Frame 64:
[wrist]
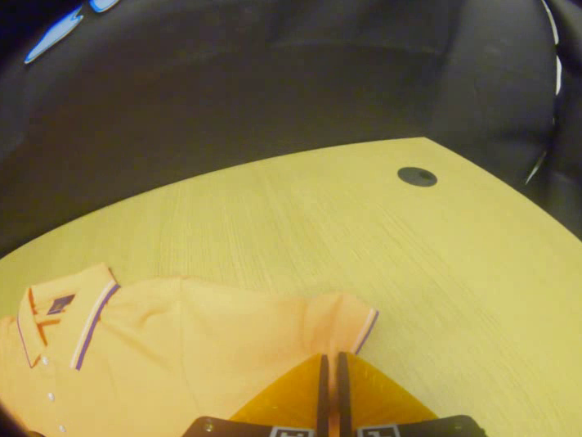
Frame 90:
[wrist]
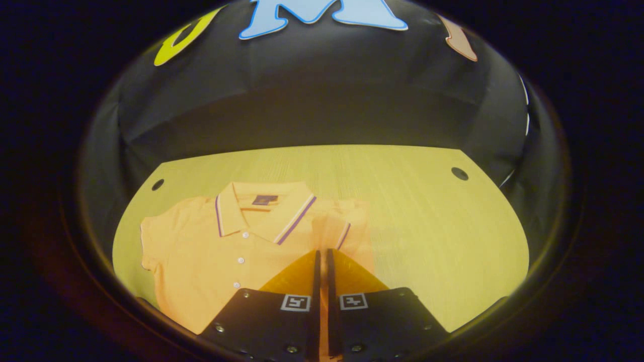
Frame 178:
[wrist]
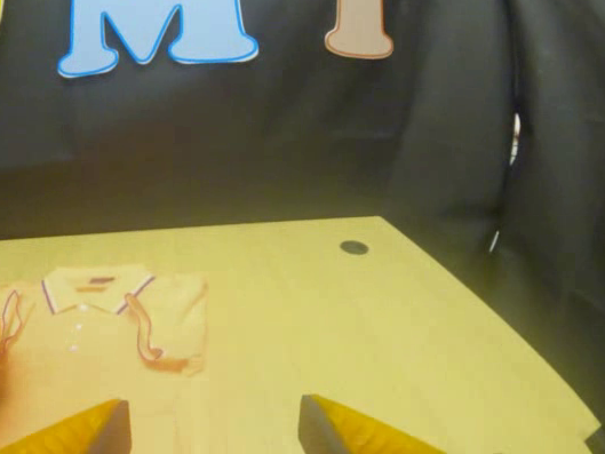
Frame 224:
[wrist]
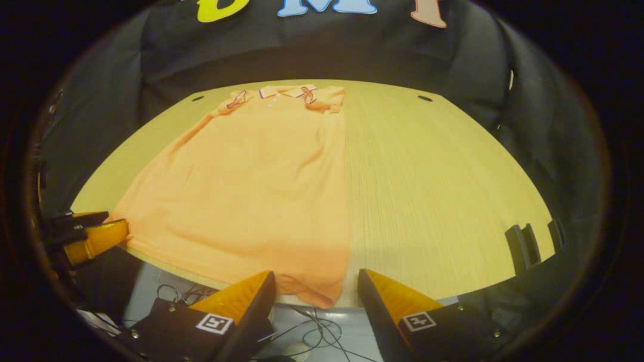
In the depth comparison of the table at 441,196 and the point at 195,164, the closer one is the table at 441,196.
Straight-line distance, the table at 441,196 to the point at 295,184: 171 mm.
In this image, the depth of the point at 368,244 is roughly 153 mm.
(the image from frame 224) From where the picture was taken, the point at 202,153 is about 257 mm away.
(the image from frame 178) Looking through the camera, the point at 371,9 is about 574 mm away.
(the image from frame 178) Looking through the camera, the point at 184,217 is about 675 mm away.
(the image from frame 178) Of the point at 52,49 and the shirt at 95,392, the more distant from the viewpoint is the point at 52,49.
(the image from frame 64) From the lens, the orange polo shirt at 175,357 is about 142 mm away.
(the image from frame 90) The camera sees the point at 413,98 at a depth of 271 mm.
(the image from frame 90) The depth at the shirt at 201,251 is 151 mm.
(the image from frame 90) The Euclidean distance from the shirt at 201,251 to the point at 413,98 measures 505 mm.
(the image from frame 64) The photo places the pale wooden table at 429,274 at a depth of 175 mm.
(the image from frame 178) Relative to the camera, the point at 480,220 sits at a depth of 800 mm.
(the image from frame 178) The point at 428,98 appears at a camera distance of 692 mm.
